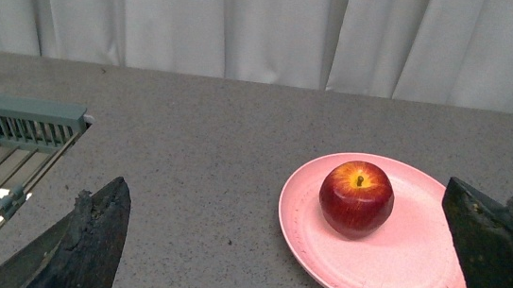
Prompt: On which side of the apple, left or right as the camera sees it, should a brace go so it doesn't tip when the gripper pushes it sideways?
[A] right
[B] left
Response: A

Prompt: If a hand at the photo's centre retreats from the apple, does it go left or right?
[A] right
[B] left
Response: B

